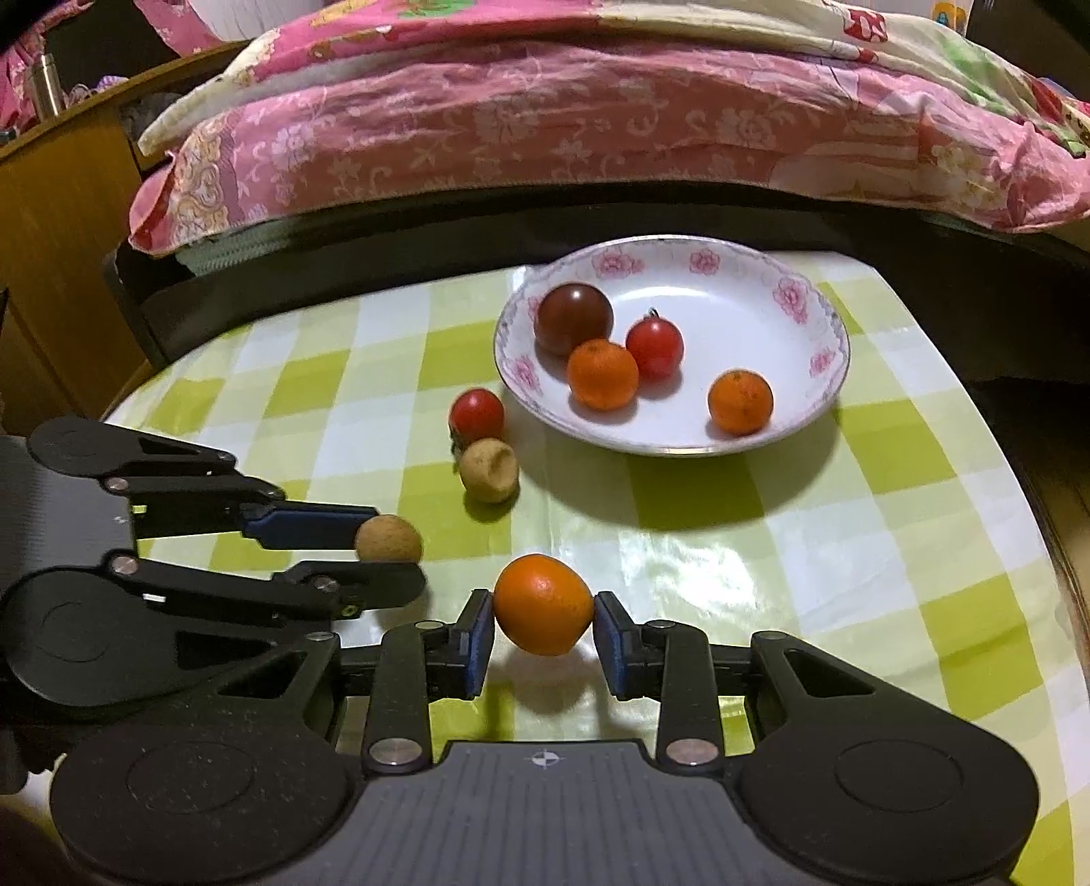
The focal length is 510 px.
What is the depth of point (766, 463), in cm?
22.3
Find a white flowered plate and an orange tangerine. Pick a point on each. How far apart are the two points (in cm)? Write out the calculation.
White flowered plate: pixel (723, 270), depth ≈ 28.7 cm
Orange tangerine: pixel (543, 604), depth ≈ 13.7 cm
Difference across the image ≈ 20.1 cm
Depth difference = 28.7 - 13.7 = 15.0 cm
Straight-line distance = √(difference across the image² + depth difference²) = √(20.1² + 15.0²) = 25.1 cm
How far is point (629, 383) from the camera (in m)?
0.234
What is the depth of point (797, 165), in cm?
27.4
